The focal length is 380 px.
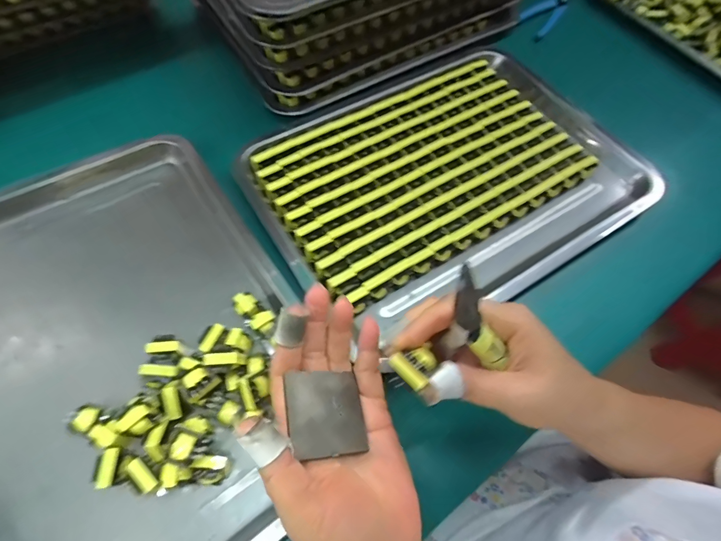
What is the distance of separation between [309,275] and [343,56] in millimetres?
286

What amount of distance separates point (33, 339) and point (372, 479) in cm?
31.7

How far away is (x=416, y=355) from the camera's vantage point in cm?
21.6

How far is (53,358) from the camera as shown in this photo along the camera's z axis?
32.5cm

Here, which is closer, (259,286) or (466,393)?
(466,393)

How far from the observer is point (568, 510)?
275 millimetres

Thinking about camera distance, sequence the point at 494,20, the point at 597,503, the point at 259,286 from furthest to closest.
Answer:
the point at 494,20 → the point at 259,286 → the point at 597,503

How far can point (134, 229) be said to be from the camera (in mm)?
392

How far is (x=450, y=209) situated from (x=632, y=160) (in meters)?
0.211

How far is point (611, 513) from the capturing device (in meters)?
0.250

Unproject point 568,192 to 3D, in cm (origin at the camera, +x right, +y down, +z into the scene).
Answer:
(22.1, -8.2, 40.5)

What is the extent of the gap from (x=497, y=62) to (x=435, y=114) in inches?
6.30

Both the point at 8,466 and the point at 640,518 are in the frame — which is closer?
the point at 640,518

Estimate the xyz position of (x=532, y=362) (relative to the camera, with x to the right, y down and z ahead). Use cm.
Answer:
(9.9, 5.3, 21.9)

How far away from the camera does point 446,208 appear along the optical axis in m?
0.384

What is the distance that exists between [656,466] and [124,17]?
804mm

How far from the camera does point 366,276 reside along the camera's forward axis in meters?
0.344

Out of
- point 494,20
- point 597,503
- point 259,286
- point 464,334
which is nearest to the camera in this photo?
point 464,334

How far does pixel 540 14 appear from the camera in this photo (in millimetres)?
636

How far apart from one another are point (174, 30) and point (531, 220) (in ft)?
1.915

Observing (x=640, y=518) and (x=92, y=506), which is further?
(x=92, y=506)

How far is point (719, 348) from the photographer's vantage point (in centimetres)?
100.8

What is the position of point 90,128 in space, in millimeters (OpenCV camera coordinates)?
(-419, -221, 591)
